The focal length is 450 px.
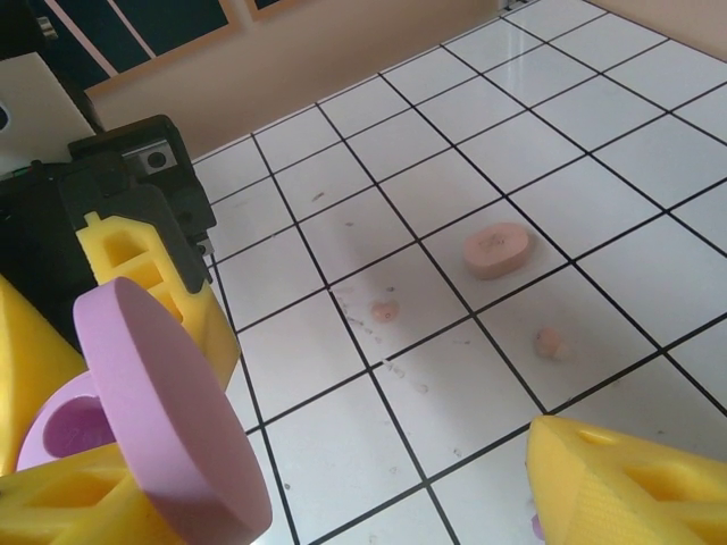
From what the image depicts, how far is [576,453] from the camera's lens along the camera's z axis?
0.238 ft

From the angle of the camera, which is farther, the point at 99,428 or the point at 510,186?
the point at 510,186

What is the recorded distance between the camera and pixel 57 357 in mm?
127

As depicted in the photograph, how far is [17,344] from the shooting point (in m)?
0.113

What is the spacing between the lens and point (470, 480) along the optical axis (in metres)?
0.310

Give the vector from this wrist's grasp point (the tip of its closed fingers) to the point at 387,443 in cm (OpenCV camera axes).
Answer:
(1.7, 9.1, 24.6)

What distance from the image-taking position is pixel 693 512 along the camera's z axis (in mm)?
57

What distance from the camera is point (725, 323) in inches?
13.04

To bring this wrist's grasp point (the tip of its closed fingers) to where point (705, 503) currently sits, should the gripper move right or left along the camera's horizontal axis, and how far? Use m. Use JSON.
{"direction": "right", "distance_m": 0.043}

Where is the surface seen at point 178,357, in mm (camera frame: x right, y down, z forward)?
(-36, 15, 86)

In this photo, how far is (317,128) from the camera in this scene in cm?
59.5

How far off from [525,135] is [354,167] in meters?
0.195

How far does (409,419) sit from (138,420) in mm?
301

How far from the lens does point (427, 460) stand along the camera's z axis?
12.79 inches

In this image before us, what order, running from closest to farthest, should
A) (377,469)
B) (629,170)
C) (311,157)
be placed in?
(377,469)
(629,170)
(311,157)

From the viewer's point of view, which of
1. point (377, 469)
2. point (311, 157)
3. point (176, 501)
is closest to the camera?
point (176, 501)

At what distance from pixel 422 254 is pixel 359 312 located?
0.084m

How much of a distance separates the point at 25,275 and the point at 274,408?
26.0 centimetres

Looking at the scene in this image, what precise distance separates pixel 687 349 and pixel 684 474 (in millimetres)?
321

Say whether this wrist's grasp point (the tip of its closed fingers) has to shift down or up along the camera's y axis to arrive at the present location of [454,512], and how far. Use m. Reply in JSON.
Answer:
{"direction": "down", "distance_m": 0.125}

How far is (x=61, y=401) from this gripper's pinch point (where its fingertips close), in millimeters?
75

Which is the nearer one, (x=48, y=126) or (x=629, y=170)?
(x=48, y=126)

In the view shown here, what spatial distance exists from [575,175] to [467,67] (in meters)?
0.244

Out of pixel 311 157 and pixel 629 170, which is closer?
pixel 629 170

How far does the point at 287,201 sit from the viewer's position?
525 millimetres

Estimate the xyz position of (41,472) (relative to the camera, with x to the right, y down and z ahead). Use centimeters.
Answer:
(-5.0, 3.0, 6.9)

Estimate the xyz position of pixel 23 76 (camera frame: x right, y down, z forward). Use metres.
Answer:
(-0.095, -0.056, 0.124)
